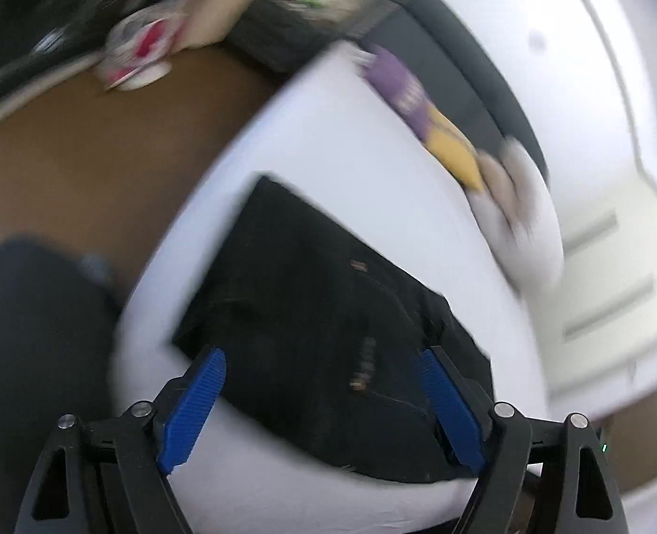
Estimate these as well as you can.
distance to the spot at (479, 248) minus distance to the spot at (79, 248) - 0.62 m
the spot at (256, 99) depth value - 1.62 m
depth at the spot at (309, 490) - 0.21 m
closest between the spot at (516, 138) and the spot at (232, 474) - the spot at (232, 474)
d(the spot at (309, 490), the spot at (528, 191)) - 1.75 m
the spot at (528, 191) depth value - 1.36 m
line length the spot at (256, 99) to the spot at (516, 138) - 2.06 m
